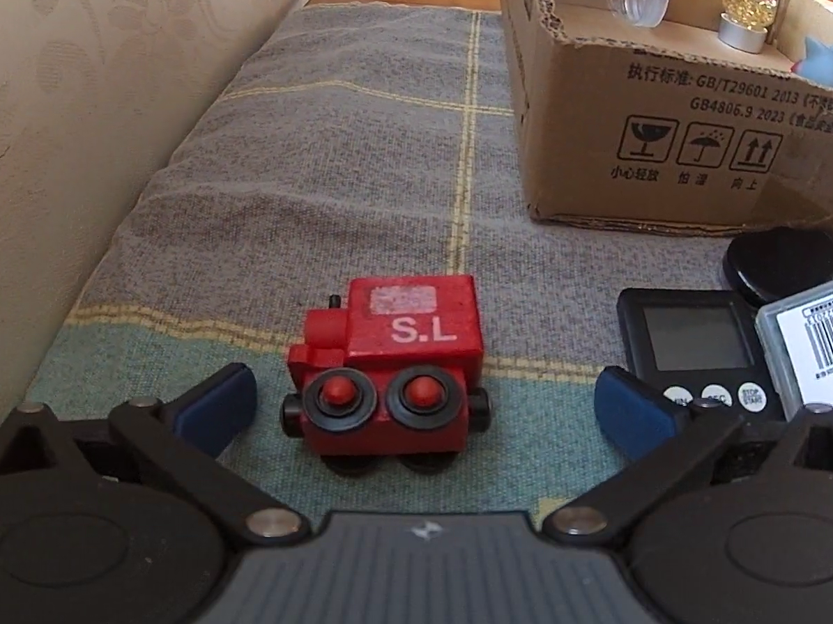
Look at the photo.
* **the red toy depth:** 0.124 meters
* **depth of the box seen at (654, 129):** 0.165 meters
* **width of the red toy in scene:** 0.049 meters
